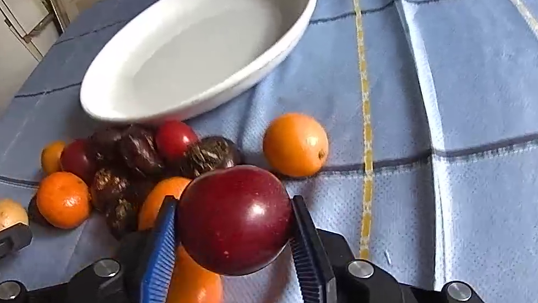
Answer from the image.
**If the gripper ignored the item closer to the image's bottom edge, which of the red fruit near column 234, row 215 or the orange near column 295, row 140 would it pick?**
the orange

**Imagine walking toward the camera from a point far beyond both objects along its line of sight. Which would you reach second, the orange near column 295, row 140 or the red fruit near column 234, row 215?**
the red fruit

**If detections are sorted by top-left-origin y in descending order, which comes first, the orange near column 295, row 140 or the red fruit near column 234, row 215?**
the red fruit

